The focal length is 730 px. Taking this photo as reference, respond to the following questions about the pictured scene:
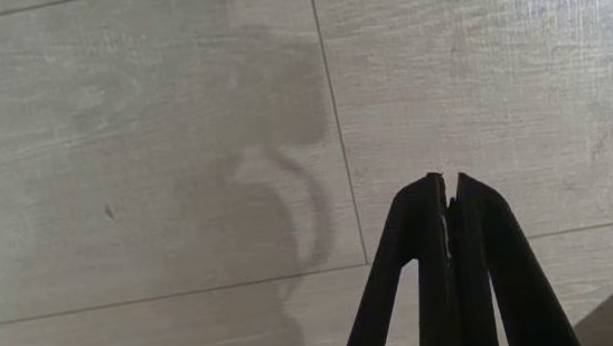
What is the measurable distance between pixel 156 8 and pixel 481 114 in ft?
0.671

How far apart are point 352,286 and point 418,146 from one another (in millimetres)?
106

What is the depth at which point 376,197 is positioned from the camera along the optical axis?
46.9 centimetres

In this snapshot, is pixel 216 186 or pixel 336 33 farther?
pixel 216 186

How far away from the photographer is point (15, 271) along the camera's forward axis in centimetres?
51.4

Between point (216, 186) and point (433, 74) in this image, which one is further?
point (216, 186)

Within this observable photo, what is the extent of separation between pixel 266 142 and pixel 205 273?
10.2 centimetres

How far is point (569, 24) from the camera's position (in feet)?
1.390

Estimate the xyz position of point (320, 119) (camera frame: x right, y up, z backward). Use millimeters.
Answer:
(10, 33, -459)

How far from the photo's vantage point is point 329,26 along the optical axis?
441 millimetres

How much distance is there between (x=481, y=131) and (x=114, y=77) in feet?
0.747

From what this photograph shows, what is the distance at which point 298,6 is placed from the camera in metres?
0.440

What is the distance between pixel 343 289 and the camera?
49.0 cm

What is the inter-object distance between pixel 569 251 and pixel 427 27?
0.173 metres

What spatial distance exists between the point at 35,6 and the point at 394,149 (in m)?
0.230

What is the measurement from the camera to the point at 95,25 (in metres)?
0.458

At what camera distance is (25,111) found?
0.479 metres

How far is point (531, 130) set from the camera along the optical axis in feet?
1.459

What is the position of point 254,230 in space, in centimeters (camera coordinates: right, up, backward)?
(-3.2, -3.8, -48.5)

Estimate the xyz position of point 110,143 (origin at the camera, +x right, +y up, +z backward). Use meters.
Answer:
(-0.122, 0.018, -0.479)
